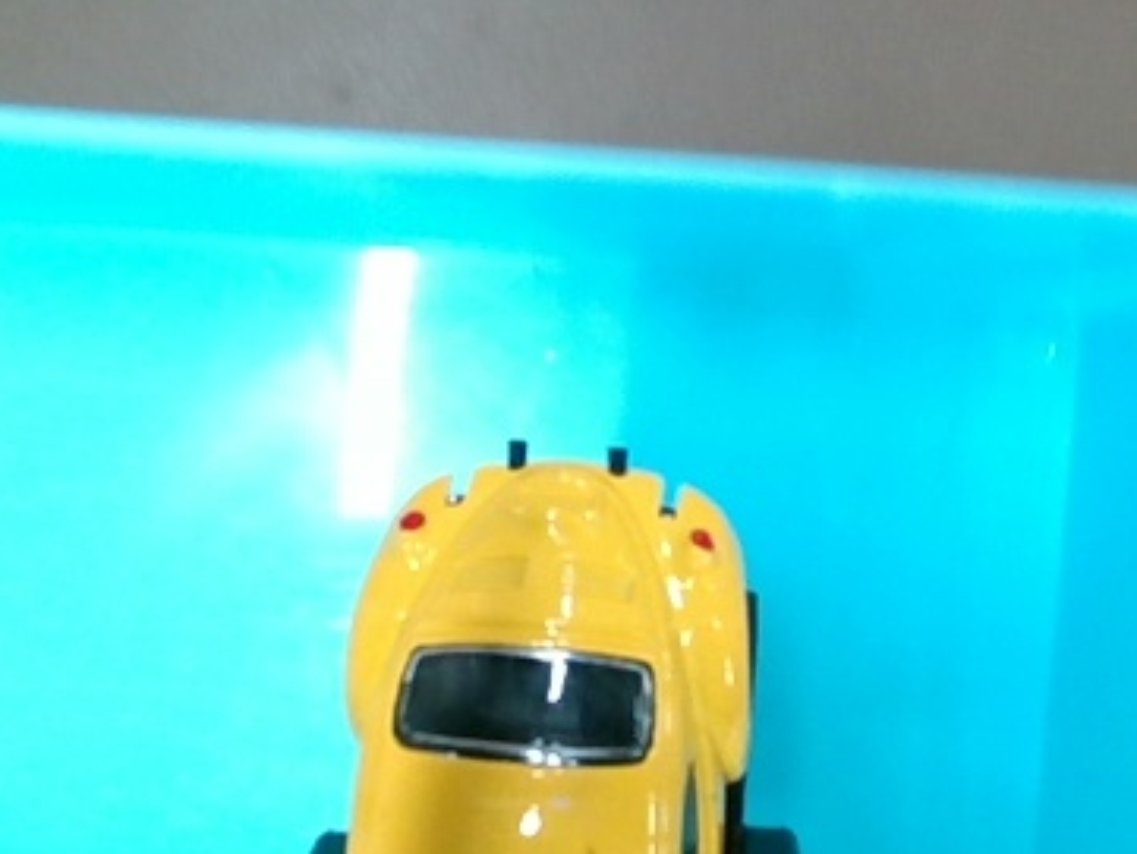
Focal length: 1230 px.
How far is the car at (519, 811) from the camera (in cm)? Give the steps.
Real span ≈ 4.2 cm
Edge pixels: (353, 807), (737, 817)
Apparent span = sqrt((737 - 353)^2 + (817 - 807)^2) = 384 px
Depth = focal length * real span / apparent span = 1230 * 4.2 / 384 = 13.5 cm
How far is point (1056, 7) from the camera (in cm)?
27.0
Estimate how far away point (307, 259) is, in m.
0.269
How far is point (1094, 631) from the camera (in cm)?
26.7
